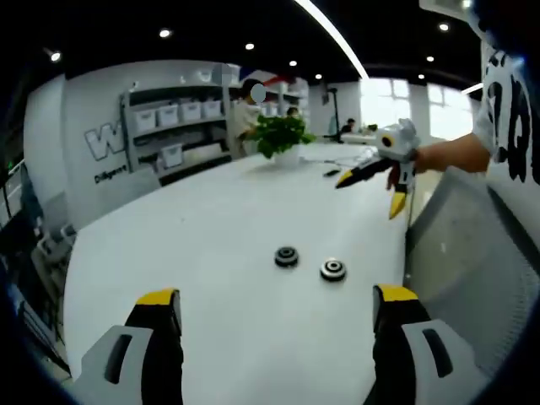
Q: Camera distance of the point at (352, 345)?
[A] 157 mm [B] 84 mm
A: A
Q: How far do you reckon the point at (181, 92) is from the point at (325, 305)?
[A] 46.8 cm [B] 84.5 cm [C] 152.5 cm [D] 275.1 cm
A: D
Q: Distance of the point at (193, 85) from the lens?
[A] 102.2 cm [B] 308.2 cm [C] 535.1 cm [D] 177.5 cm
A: D
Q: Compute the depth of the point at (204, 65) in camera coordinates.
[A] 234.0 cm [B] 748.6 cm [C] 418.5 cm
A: A
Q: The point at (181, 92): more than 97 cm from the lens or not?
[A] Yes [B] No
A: A
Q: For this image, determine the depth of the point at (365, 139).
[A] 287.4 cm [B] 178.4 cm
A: A
